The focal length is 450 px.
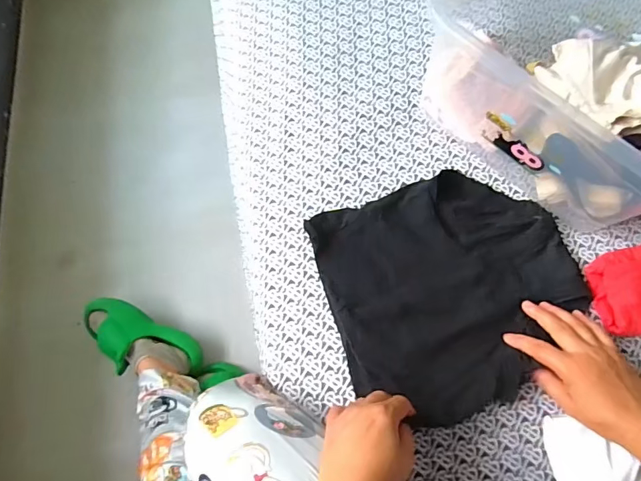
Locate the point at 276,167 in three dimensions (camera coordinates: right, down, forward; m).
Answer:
(-0.057, -0.097, 0.600)

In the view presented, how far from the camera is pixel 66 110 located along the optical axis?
124.6cm

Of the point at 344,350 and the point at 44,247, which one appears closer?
the point at 344,350

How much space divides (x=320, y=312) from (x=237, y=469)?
188 millimetres

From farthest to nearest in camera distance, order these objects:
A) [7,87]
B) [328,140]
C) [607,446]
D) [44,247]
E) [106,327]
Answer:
[7,87] → [44,247] → [106,327] → [328,140] → [607,446]

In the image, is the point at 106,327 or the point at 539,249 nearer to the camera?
the point at 539,249

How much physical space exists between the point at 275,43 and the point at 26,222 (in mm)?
783

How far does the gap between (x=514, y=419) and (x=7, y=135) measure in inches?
51.67

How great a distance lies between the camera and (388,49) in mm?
644

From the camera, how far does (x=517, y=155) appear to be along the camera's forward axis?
51.8cm

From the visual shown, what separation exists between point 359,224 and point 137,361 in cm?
57.0

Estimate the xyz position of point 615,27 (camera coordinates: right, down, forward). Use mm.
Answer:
(358, -259, 537)

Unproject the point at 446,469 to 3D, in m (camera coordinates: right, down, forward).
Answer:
(0.135, 0.244, 0.476)

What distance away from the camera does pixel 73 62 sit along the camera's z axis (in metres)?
1.302

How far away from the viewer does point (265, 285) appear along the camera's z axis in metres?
0.554

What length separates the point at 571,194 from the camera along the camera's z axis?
51.8 cm

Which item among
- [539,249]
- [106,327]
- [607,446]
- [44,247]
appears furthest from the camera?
[44,247]

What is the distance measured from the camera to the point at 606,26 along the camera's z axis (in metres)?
0.546

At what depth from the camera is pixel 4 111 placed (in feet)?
3.921

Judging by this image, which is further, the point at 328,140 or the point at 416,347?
the point at 328,140

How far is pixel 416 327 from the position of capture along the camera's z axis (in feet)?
1.621

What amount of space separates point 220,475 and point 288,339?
16.2 centimetres

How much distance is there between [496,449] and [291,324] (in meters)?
0.263
